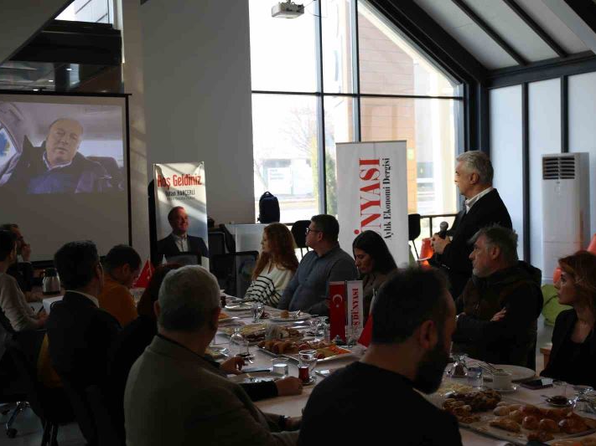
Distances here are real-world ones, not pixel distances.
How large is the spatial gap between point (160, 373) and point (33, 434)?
122 inches

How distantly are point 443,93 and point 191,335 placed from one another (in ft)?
37.7

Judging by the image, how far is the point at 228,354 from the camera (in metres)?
3.52

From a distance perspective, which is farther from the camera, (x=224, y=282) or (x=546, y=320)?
(x=546, y=320)

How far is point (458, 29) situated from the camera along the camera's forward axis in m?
12.2

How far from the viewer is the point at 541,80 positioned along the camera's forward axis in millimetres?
11839

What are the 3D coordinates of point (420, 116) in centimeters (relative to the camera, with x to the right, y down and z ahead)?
(215, -187, 1277)

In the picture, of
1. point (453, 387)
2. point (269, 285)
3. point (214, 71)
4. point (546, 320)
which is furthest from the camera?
point (214, 71)

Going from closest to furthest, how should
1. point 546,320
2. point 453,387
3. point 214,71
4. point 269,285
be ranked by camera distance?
point 453,387
point 269,285
point 546,320
point 214,71

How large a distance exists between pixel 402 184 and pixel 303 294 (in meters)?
3.52

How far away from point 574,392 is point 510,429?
56 cm

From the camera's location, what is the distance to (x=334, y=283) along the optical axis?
3676mm

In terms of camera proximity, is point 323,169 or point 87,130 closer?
point 87,130

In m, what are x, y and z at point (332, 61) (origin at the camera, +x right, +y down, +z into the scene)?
(0.56, -2.64, 11.86)

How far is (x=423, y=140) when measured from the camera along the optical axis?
12807 mm

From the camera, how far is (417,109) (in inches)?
501

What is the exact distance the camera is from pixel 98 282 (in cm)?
352

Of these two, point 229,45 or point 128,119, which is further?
point 229,45

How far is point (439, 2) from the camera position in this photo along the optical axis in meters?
11.8

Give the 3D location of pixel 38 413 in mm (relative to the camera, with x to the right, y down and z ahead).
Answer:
(-1298, 958, 3612)

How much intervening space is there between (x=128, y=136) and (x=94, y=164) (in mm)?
545

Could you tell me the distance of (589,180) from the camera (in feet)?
36.1

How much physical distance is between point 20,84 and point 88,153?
1.32 m
